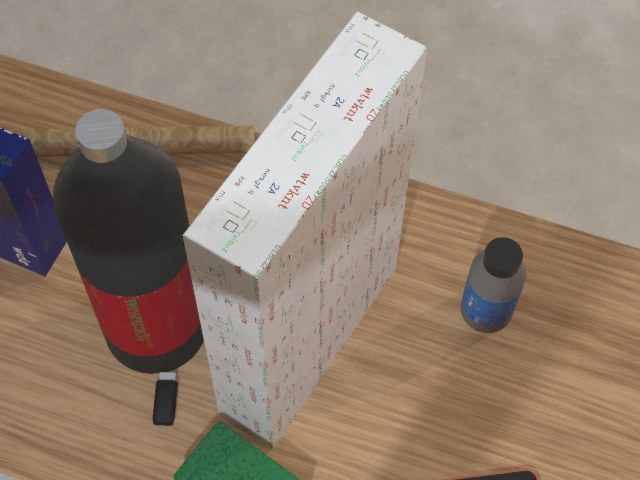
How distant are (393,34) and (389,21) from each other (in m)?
1.243

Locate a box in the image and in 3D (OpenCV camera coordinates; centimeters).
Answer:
[307, 228], at (-0.8, -0.7, 73.8)

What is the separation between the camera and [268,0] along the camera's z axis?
2.014 m

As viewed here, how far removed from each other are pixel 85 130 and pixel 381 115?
0.185 meters

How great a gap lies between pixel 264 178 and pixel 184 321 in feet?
0.850

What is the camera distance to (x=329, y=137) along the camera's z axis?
2.429ft

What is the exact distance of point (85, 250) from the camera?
82.2 centimetres

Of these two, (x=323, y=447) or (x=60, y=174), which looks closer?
(x=60, y=174)

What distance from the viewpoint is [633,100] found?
192.8 centimetres

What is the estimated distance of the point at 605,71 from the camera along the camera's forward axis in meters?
1.953

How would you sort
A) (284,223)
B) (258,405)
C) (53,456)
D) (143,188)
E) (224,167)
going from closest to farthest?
1. (284,223)
2. (143,188)
3. (258,405)
4. (53,456)
5. (224,167)

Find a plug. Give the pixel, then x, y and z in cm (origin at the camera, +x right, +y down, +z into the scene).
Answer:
(165,399), at (-12.7, 13.1, 99.5)

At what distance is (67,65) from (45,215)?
998mm

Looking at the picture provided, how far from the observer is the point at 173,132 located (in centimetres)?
109.4

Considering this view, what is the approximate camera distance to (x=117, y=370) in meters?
1.016

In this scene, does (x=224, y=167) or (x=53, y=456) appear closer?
(x=53, y=456)

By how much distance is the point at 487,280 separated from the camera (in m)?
0.963

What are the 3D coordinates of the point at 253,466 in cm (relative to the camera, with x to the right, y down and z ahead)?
(-5.2, 17.6, 94.3)

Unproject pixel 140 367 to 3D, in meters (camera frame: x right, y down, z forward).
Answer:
(-0.149, 0.106, 1.004)
